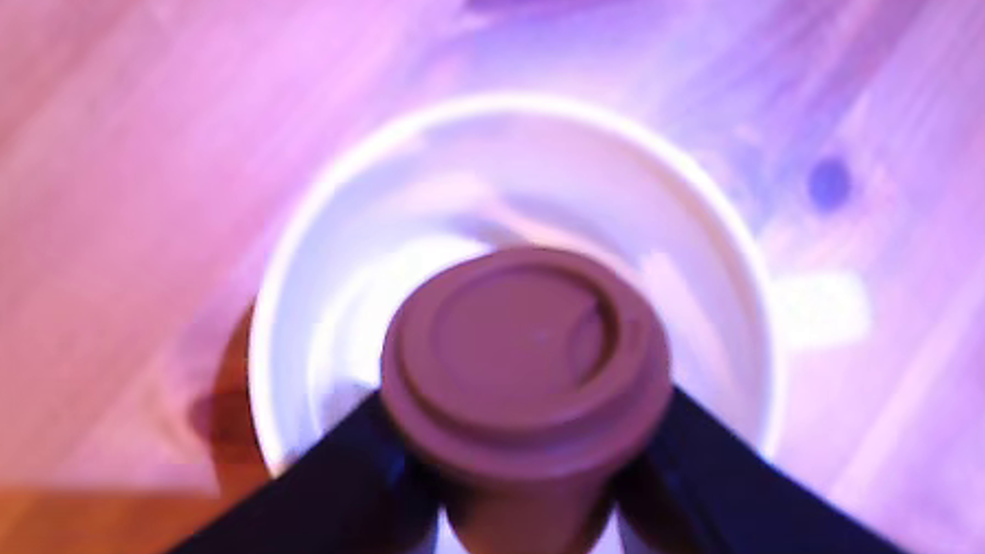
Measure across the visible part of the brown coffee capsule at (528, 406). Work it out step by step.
Real size ≈ 2.6 cm
Endpoints: (428, 463), (663, 331)
Size in the image = √((663 - 428)² + (463 - 331)²) = 270 px
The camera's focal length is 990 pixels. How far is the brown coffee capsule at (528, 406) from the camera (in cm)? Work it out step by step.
Distance = focal length · real size / size in the image = 990 · 2.6 / 270 = 9.5 cm
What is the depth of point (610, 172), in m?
0.169
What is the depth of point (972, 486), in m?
0.231
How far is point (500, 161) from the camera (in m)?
0.171
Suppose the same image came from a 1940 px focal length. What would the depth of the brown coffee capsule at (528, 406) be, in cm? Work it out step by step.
Distance = focal length · real size / size in the image = 1940 · 2.6 / 270 = 18.7 cm
